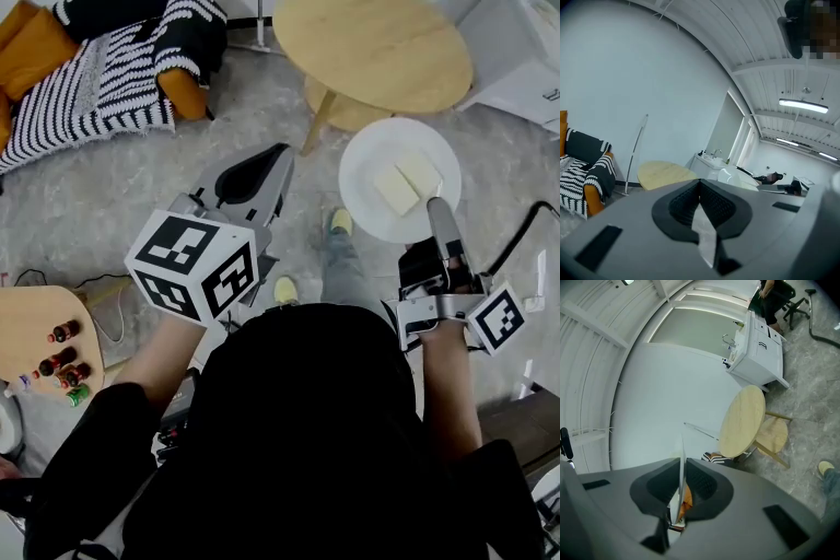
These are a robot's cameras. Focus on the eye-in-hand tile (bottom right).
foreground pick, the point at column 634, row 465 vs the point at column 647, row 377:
the point at column 647, row 377
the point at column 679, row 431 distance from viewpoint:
120 cm
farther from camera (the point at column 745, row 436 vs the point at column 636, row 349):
the point at column 636, row 349
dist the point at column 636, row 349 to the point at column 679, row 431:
173 cm
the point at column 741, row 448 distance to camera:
40 cm
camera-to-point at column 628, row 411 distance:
113 cm
